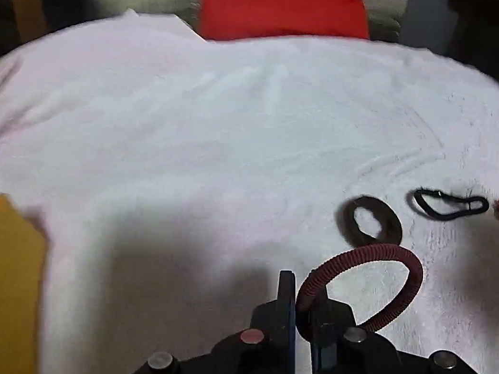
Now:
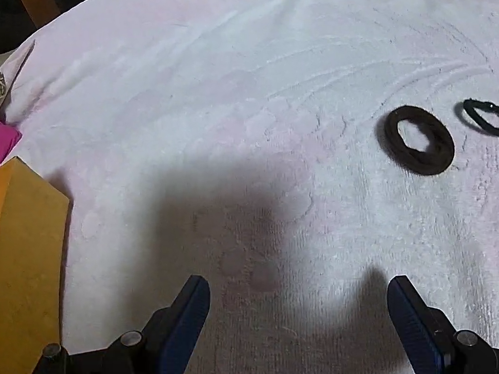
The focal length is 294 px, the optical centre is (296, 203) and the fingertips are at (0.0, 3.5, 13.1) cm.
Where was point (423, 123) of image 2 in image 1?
[377, 211]
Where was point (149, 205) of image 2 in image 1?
[120, 261]
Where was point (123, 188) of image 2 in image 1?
[99, 242]
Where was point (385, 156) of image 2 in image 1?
[342, 240]
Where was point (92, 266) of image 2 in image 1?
[66, 311]
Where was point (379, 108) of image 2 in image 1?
[339, 195]
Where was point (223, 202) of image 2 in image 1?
[193, 268]
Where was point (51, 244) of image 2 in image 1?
[27, 284]
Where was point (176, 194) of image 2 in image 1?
[149, 256]
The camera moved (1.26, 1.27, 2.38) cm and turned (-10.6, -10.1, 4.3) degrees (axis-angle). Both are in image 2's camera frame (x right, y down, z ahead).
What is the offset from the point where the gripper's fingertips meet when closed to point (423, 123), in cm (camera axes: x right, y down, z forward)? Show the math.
Match in image 1: (377, 211)
Lens distortion: too large to triangulate
Estimated depth ≈ 17.1 cm
Right of the camera ≈ 8.2 cm
Down from the camera ≈ -5.1 cm
Offset = (right, down, depth) − fingertips = (8.2, -5.1, 17.1) − (0.0, 3.5, 13.1) = (8.2, -8.6, 4.0) cm
Between the fingers? no
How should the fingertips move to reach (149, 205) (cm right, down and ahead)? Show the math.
Match in image 1: (120, 261)
Lens distortion: too large to triangulate
Estimated depth ≈ 17.3 cm
Right of the camera ≈ -9.5 cm
Down from the camera ≈ 0.2 cm
Offset = (right, down, depth) − fingertips = (-9.5, 0.2, 17.3) − (0.0, 3.5, 13.1) = (-9.5, -3.3, 4.2) cm
Between the fingers? no
